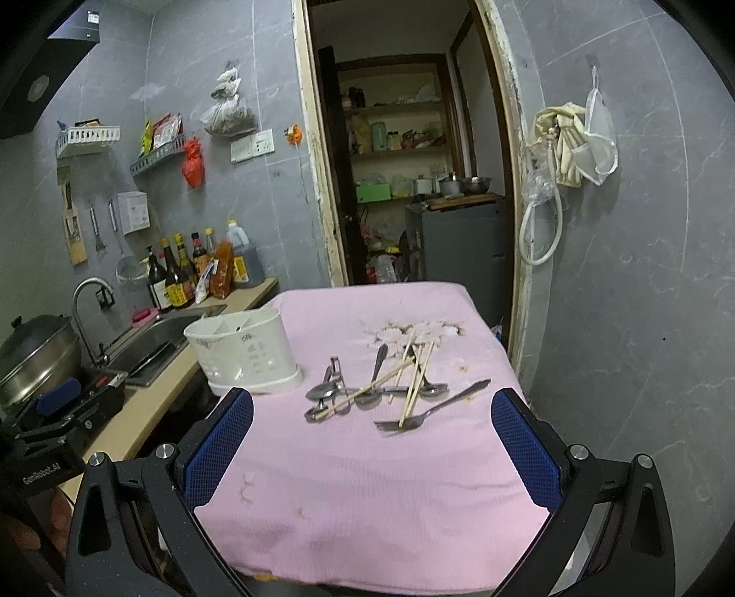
[request] Who is nearer to the camera, the spot at pixel (449, 111) or the spot at pixel (525, 156)?
[reply] the spot at pixel (525, 156)
[request] From the camera, how far is the spot at pixel (479, 111)?
[reply] 53.4 inches
[request] Please determine how far apart the spot at pixel (479, 111) and the spot at pixel (449, 111) are.
[reply] 15.4 inches
[request] The spot at pixel (480, 500) is how far from the camera?
[reply] 8.8 inches
[request] How far does the spot at pixel (548, 286) lie from the point of view of this shot?
[reply] 37.6 inches
[request] Verify: the spot at pixel (273, 312) has smaller depth from the camera than the spot at pixel (583, 413).
[reply] yes
